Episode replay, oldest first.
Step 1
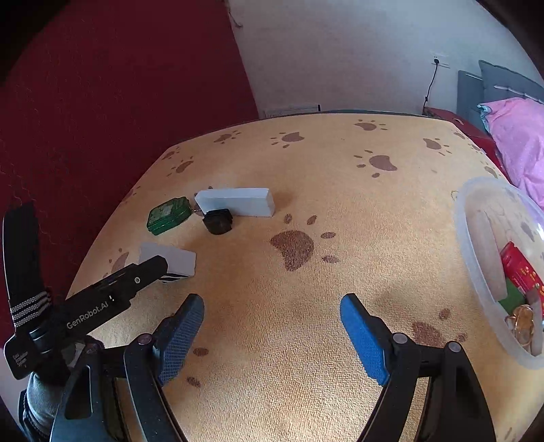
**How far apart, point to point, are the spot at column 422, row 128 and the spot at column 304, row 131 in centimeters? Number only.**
25.3

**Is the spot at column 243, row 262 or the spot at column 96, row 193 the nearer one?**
spot at column 243, row 262

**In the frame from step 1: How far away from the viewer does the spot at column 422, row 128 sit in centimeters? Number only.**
29.9

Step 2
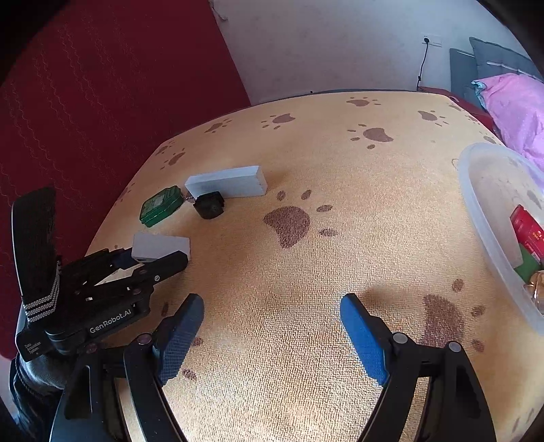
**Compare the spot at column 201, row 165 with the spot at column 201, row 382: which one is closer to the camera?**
spot at column 201, row 382

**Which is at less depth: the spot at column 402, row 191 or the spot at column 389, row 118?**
spot at column 402, row 191

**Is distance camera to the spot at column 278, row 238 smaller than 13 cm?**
no

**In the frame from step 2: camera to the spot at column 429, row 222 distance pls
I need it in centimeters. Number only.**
13.9

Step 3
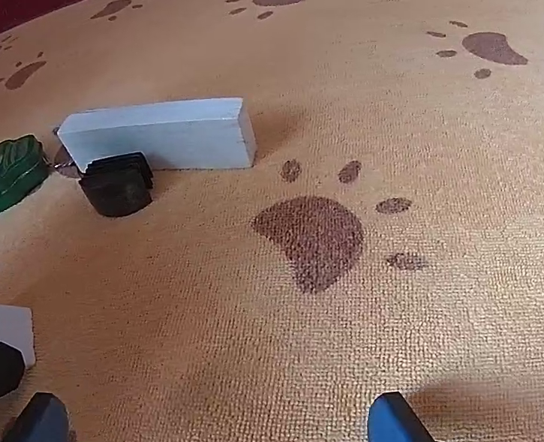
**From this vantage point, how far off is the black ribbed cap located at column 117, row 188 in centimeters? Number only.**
18.8

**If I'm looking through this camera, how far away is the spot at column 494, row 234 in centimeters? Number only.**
16.1

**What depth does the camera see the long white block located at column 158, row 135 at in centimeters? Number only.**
19.6

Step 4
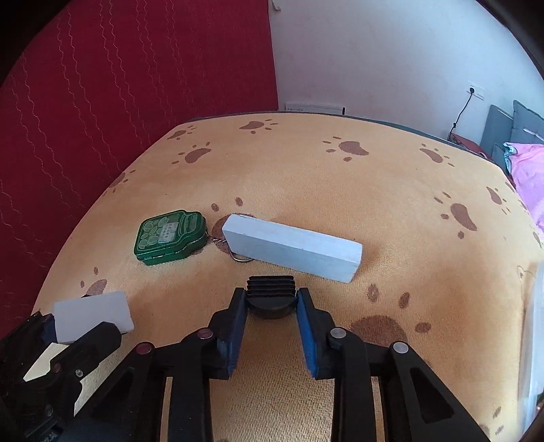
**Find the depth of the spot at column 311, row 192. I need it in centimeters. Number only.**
19.6

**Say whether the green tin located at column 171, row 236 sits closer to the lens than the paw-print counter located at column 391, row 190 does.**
yes

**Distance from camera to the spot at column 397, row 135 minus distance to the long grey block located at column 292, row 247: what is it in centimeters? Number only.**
15.3

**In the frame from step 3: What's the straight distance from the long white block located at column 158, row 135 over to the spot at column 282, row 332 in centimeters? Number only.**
10.2

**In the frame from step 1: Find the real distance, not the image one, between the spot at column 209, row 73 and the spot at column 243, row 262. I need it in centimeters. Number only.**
96.9

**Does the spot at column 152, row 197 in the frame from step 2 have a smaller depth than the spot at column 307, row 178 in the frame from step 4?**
no

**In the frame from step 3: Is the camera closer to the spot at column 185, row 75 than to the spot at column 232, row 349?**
no

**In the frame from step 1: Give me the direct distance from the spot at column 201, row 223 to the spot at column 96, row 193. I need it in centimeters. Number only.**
30.8

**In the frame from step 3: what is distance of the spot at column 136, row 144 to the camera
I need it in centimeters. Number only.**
20.1

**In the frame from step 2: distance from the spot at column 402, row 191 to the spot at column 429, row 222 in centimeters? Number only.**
4.0

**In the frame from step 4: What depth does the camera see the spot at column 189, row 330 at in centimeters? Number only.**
12.4

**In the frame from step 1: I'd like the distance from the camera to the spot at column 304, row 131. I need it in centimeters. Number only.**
34.8

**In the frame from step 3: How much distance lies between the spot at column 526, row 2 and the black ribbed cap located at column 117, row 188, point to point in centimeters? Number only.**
32.0

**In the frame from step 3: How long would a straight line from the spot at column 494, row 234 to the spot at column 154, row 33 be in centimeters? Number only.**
28.2

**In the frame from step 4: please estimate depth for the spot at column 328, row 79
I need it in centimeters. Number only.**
101.1

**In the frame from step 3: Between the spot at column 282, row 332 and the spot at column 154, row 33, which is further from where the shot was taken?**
spot at column 154, row 33

